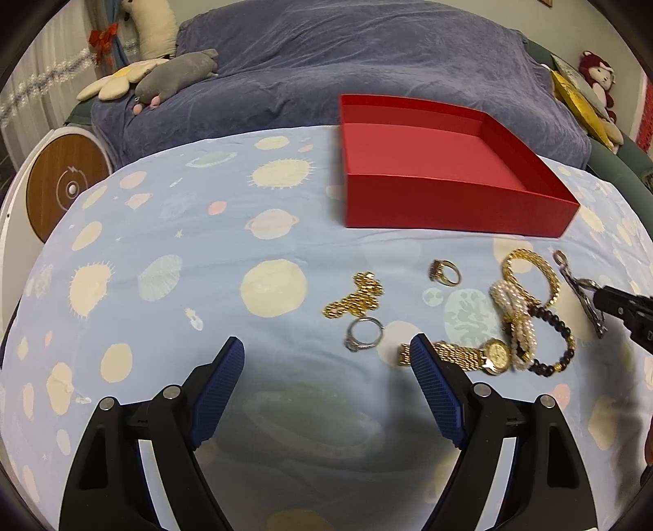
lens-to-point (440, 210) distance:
17.6 cm
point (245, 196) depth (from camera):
22.9 cm
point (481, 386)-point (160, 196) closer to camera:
point (481, 386)
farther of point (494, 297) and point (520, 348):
point (494, 297)
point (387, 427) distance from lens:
11.0 cm
